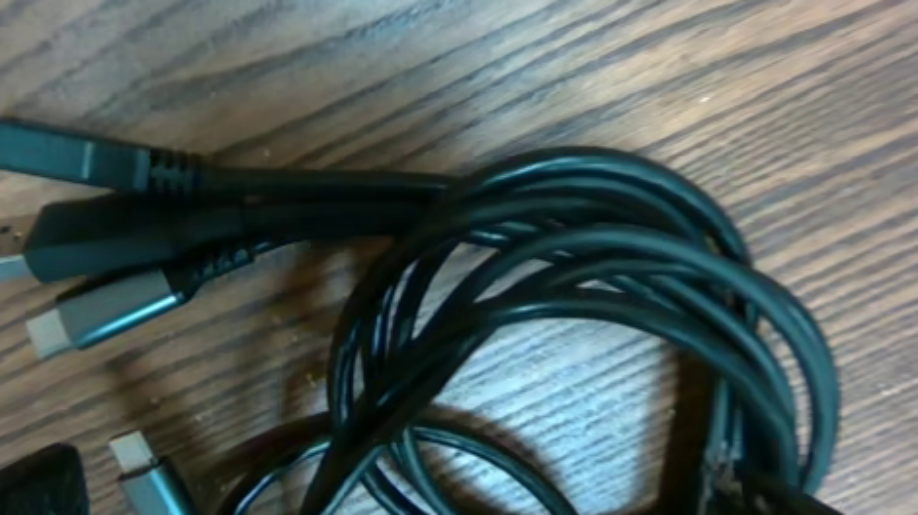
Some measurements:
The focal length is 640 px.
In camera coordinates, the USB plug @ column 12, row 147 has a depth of 11.0 cm.
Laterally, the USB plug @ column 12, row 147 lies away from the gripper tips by 6.8 cm left.
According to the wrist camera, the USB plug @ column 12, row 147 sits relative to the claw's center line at 4.2 cm up.
